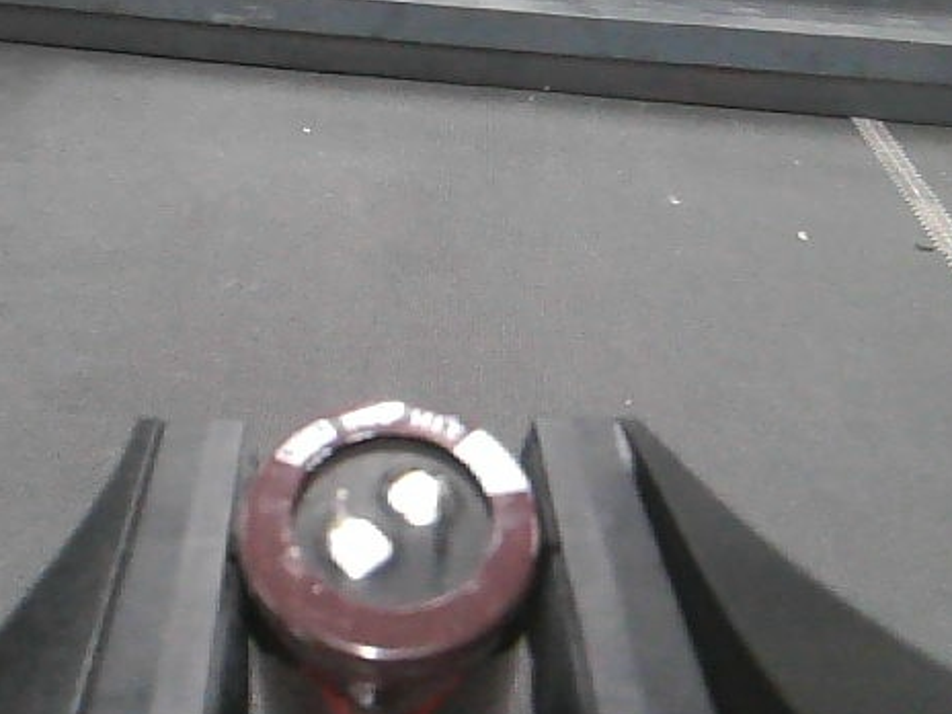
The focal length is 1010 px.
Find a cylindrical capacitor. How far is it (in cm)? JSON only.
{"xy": [390, 522], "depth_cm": 9.3}
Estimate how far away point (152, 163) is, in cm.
80.2
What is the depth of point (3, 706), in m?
0.071
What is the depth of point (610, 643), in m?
0.080
